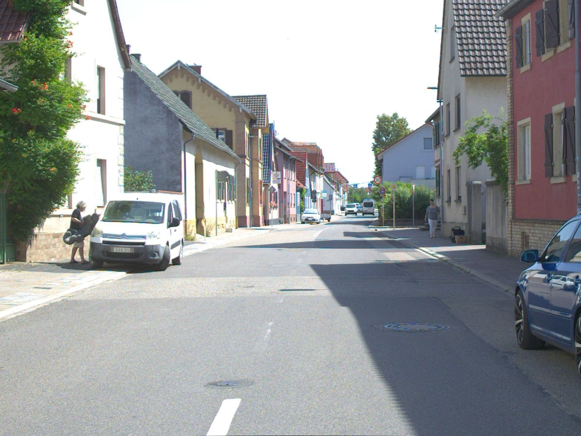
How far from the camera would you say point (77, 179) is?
29.9m

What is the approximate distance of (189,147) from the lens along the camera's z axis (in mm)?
50170

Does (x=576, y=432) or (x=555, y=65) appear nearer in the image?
(x=576, y=432)

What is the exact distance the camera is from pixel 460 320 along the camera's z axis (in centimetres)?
1553

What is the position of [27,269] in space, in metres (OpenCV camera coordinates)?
(-5.49, 1.06, 25.94)

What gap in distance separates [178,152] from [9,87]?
24.7m

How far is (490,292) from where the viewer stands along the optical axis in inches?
796

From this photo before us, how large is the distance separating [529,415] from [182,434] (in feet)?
8.13

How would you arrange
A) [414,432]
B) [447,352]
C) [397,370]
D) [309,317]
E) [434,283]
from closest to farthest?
[414,432] < [397,370] < [447,352] < [309,317] < [434,283]

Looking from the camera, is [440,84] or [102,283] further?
[440,84]

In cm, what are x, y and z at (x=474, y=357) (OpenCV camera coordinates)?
(176, 132, 1187)

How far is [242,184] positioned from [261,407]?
213ft

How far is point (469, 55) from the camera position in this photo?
46.0 m

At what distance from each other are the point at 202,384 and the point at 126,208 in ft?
66.4

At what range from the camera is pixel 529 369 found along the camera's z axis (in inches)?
440

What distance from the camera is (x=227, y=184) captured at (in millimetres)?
64258

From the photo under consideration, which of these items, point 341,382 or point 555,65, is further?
point 555,65

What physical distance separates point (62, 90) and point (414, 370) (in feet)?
64.4

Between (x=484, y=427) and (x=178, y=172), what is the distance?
42.4 m

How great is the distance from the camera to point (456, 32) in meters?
50.5

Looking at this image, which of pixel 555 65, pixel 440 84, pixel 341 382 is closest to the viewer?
pixel 341 382

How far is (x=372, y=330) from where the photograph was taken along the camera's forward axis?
46.8 ft

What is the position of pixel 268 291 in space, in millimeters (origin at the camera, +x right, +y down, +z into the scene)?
(-354, 1185, 20259)
